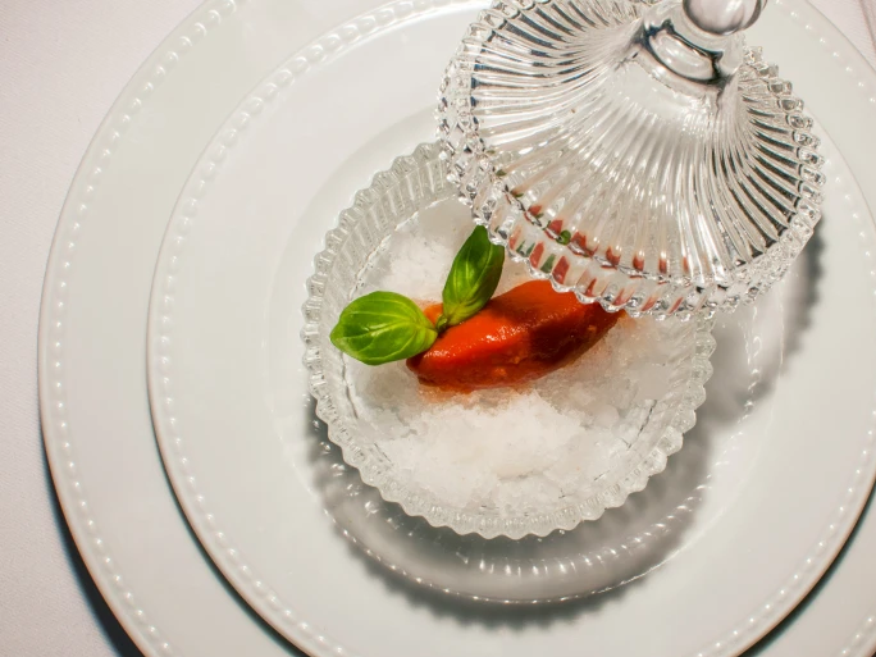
* **lens-to-basil leaf at <383, 329> distance (inches):** 13.4
* **the surface at <188, 273> vs the surface at <698, 155> nearer camera:** surface at <698, 155>
* **distance from camera to the crystal bowl at <487, 429> (inches):** 14.4
* **distance from camera to the surface at <369, 375> (inches):** 14.8
* **depth reading for the surface at <574, 398> (inches):** 14.7
